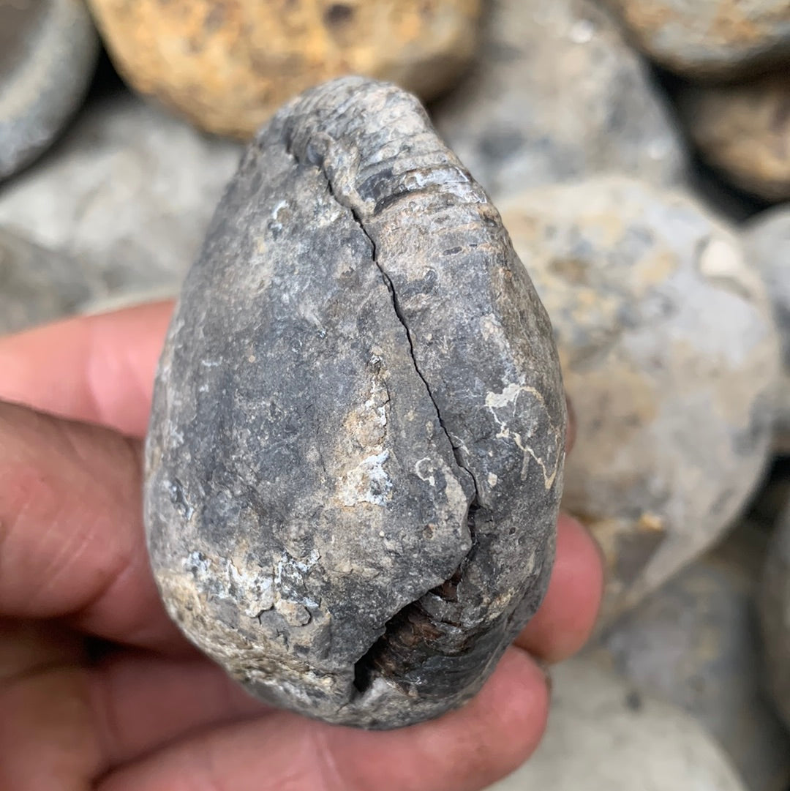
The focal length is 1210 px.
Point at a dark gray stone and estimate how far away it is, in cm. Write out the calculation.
Location: (353, 424)
Opposite edges: (353, 77), (358, 723)
Size in the image = √((358 − 353)² + (723 − 77)²) = 646 px
Actual size ≈ 7.8 cm
Depth = focal length × actual size / size in the image = 1210 × 7.8 / 646 = 14.6 cm
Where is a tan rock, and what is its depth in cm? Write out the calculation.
Location: (650, 367)
Opposite edges: (618, 177), (685, 563)
Size in the image = √((685 − 618)² + (563 − 177)²) = 392 px
Actual size ≈ 7.1 cm
Depth = focal length × actual size / size in the image = 1210 × 7.1 / 392 = 21.9 cm
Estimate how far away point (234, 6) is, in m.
0.26
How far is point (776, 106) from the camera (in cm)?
28.0
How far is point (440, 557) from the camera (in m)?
0.14
